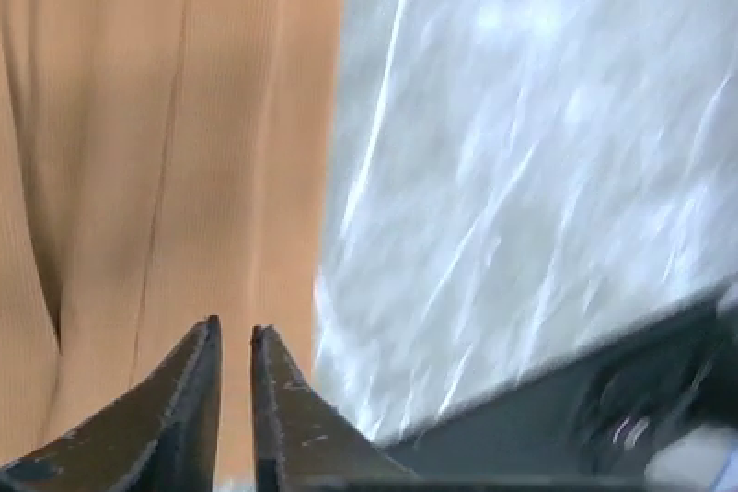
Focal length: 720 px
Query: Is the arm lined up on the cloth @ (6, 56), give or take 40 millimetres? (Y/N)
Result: N
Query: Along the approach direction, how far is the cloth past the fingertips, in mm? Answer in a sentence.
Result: It's 96 millimetres.
